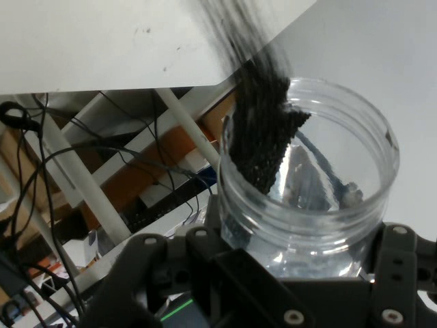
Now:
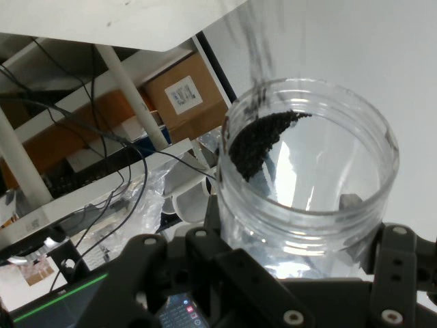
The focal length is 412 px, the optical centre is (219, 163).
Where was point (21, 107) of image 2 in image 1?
[95, 153]
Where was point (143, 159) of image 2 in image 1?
[208, 188]
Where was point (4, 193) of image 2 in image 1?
[87, 234]
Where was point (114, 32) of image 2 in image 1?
[169, 75]
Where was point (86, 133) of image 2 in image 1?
[154, 170]
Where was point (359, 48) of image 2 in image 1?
[411, 51]
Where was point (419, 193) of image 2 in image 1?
out of view
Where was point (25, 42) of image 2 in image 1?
[92, 94]
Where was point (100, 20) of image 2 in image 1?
[155, 68]
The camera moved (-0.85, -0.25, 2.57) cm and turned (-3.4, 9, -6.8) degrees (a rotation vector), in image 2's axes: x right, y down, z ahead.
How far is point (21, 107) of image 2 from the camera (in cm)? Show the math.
Same point in image 1: (95, 153)
Lens distortion: small
With the camera's turn undone = (95, 153) rotated by (3.4, -9, 6.8) degrees = (23, 107)
Parallax in x = 23 − 21 = 2 px, too small to triangulate
Depth by eye ≈ 142.0 cm
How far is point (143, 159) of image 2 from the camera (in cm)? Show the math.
Same point in image 1: (208, 188)
Lens distortion: small
With the camera's turn undone = (208, 188) rotated by (3.4, -9, 6.8) degrees = (141, 158)
Parallax in x = 141 − 143 = -2 px, too small to triangulate
Depth by eye ≈ 96.8 cm
